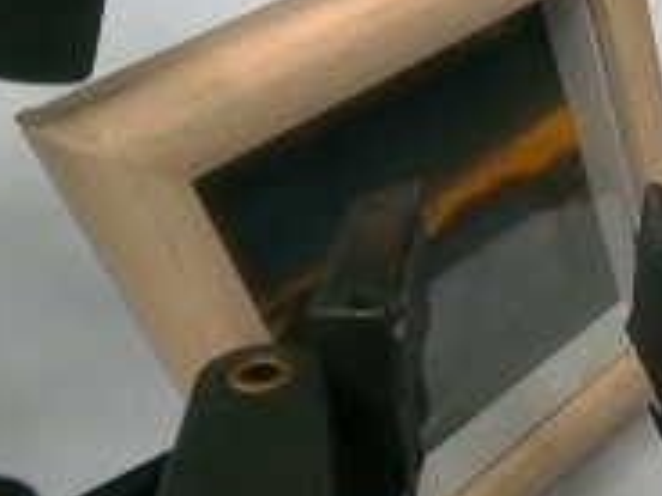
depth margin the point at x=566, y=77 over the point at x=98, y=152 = 3.7 centimetres.
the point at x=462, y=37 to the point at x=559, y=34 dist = 2.4 centimetres.
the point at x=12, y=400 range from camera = 23.9 centimetres.
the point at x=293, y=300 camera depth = 12.7 centimetres.
